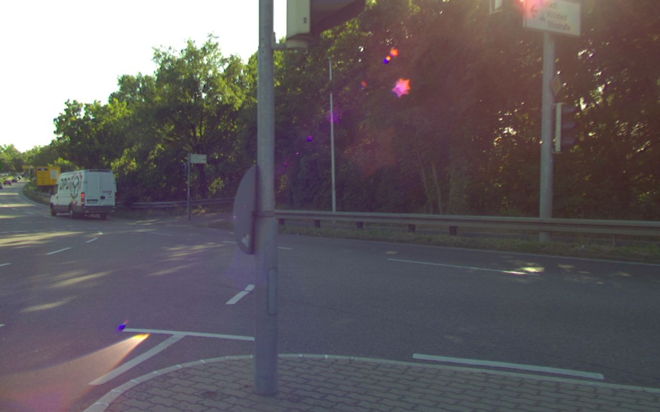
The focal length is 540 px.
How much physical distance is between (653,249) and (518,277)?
4.84 metres

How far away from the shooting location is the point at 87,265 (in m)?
10.1

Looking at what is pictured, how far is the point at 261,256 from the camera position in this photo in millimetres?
11485

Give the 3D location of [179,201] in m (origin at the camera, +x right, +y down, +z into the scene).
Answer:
(-8.87, -0.23, 30.74)

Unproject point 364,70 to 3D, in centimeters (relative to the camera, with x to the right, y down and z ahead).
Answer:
(109, -441, 1813)

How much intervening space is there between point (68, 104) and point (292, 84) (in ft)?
90.7

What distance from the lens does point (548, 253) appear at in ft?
42.8

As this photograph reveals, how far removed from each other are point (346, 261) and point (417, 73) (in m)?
9.64

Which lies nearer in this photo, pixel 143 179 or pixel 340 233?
pixel 340 233

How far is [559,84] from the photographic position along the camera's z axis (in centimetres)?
1399

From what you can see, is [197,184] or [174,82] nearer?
[174,82]

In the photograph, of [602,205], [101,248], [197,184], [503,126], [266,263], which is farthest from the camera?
[197,184]

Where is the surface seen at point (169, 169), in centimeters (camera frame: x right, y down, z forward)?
(-956, -213, 3103)

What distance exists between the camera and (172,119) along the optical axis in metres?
29.8

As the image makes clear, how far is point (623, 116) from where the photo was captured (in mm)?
18729

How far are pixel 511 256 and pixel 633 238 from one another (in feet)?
15.7

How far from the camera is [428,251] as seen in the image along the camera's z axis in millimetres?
12738

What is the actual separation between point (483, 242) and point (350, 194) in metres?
8.83

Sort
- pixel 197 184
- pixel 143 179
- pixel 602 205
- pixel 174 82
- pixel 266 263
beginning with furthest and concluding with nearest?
pixel 143 179
pixel 197 184
pixel 174 82
pixel 602 205
pixel 266 263

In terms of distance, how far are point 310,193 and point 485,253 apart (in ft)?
42.5

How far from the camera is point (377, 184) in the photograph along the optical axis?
2256 centimetres

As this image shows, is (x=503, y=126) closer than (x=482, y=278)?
No

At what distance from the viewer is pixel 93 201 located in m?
25.2
